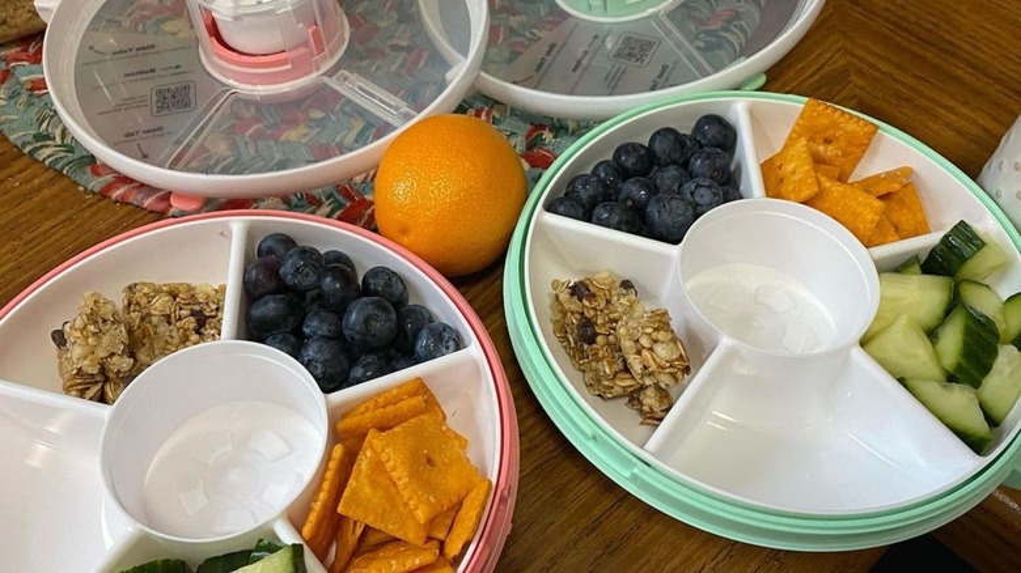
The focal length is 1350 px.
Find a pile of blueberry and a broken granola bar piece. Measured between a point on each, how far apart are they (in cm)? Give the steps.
Pile of blueberry: at (337, 314), depth ~ 56.9 cm
Broken granola bar piece: at (619, 343), depth ~ 56.5 cm
Difference in the image plane ~ 12.0 cm
Depth difference = 56.9 - 56.5 = 0.4 cm
Total distance = sqrt(difference in the image plane**2 + depth difference**2) = sqrt(12.0**2 + 0.4**2) = 12.0 cm
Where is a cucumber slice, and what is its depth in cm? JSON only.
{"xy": [953, 410], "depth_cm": 53.8}
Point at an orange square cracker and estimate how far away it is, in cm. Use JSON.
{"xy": [378, 497], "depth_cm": 50.4}
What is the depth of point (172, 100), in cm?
65.8
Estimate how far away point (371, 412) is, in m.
0.525
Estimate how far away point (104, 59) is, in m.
0.666
